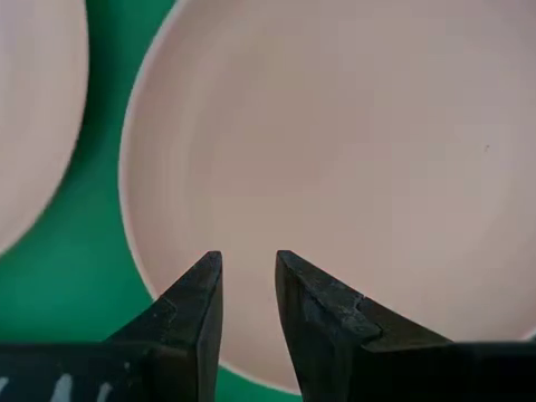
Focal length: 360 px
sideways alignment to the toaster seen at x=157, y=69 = Not in the image.
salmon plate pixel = x=360, y=168
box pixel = Not in the image.
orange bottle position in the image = Not found.
